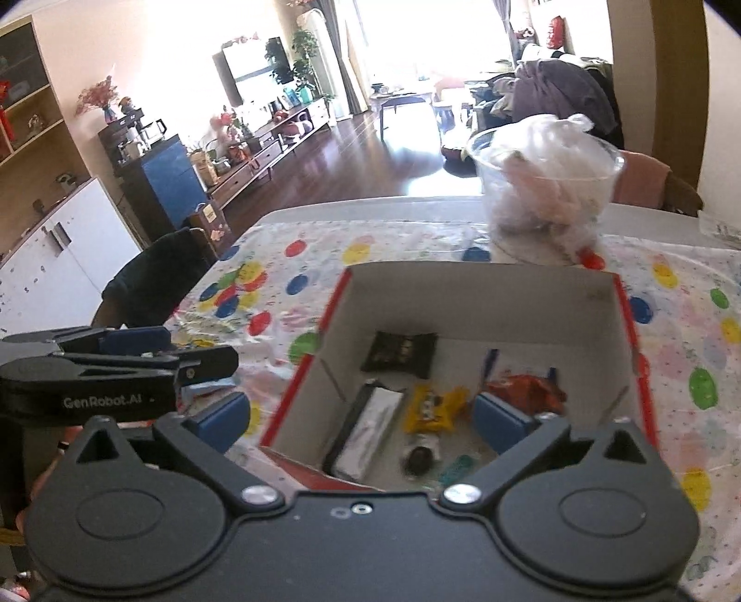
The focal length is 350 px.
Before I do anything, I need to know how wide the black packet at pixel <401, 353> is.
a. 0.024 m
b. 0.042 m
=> b
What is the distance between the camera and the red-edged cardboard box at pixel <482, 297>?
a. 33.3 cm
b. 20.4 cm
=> a
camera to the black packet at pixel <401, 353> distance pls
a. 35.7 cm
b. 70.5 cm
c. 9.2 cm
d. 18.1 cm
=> a
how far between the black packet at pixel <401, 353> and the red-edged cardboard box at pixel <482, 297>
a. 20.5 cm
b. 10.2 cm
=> b
